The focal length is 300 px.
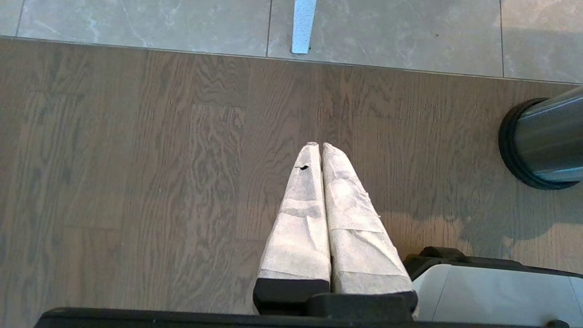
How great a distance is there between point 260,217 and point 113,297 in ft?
1.191

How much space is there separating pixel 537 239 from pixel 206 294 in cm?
78.6

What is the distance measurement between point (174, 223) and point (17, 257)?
1.138 feet

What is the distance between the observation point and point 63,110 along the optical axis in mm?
693

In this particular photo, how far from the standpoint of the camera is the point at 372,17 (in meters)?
0.764

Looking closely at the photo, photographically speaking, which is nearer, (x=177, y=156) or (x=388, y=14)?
(x=177, y=156)

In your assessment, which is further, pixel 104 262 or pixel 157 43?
pixel 157 43

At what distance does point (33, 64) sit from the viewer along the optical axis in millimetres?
705

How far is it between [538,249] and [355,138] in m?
0.509

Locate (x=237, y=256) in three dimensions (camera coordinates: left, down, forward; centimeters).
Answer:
(12.1, 19.9, 66.5)

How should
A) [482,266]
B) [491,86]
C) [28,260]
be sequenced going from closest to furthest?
1. [482,266]
2. [28,260]
3. [491,86]

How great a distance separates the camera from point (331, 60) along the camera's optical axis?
0.742 meters

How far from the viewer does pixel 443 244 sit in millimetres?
693

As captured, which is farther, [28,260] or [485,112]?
[485,112]

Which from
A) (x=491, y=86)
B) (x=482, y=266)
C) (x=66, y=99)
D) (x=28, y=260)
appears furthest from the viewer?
(x=491, y=86)

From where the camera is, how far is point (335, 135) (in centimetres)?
71.7

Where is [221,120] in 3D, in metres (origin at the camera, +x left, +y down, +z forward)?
(0.168, -0.116, 0.709)

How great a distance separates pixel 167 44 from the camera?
728mm

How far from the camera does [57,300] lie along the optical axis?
64.1 cm

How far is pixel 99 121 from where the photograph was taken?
2.275ft

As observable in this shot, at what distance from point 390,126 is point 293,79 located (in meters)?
0.265

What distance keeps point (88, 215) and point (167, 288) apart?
24.5 centimetres

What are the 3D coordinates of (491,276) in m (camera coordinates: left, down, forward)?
(-0.296, 0.160, 0.434)
